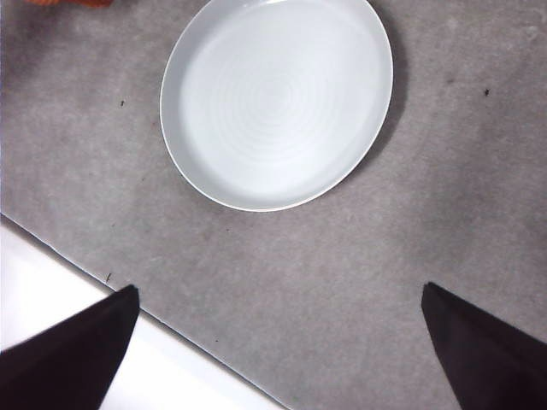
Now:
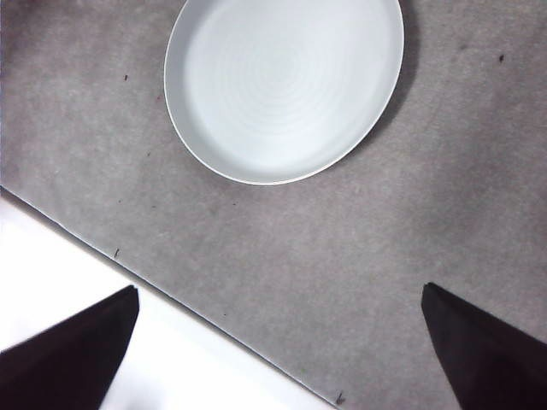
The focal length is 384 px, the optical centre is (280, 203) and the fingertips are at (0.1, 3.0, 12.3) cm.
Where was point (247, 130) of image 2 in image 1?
[241, 157]
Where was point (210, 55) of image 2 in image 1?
[206, 83]
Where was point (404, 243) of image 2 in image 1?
[395, 270]
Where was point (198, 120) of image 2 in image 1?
[193, 146]
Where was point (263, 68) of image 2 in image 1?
[257, 96]
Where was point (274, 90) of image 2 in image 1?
[268, 118]
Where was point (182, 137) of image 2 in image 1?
[176, 163]
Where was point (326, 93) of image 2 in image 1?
[319, 121]
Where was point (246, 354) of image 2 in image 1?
[238, 382]
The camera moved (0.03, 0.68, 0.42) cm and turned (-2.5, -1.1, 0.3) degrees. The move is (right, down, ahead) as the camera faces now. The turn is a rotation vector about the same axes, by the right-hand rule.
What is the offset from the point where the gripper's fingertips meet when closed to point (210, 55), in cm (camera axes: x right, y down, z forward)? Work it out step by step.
Same point in image 1: (206, 83)
Lens distortion: small, but there's too little parallax to triangulate reliably
Depth ≈ 31.5 cm
Right of the camera = (x - centre x) × depth / focal length = (210 - 280) × 31.5 / 384 = -5.7 cm
Down from the camera = (y - centre y) × depth / focal length = (55 - 203) × 31.5 / 384 = -12.1 cm
Offset = (right, down, depth) - fingertips = (-5.7, -12.1, 31.5) - (0.1, 3.0, 12.3) = (-5.8, -15.1, 19.2) cm
Would closing now pinch that exact spot? no
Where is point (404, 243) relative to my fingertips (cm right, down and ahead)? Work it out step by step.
Same point in image 1: (395, 270)
Lens distortion: small, but there's too little parallax to triangulate reliably
Depth ≈ 25.7 cm
Right of the camera = (x - centre x) × depth / focal length = (404 - 280) × 25.7 / 384 = 8.3 cm
Down from the camera = (y - centre y) × depth / focal length = (243 - 203) × 25.7 / 384 = 2.7 cm
Offset = (right, down, depth) - fingertips = (8.3, 2.7, 25.7) - (0.1, 3.0, 12.3) = (8.2, -0.3, 13.4) cm
Would closing now pinch that exact spot? no
